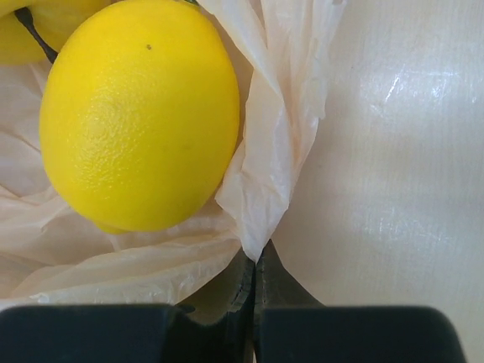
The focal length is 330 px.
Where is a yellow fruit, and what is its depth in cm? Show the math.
Pixel: (139, 126)
Edge pixels: (40, 115), (238, 115)
Apparent span = 238 - 40 = 198 px
Real span: about 6.3 cm
Depth = focal length * real span / apparent span = 330 * 6.3 / 198 = 10.5 cm
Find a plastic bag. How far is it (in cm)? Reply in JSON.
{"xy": [59, 260], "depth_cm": 15.9}
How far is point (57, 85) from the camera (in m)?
0.099
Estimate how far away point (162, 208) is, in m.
0.110
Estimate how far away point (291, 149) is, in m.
0.125
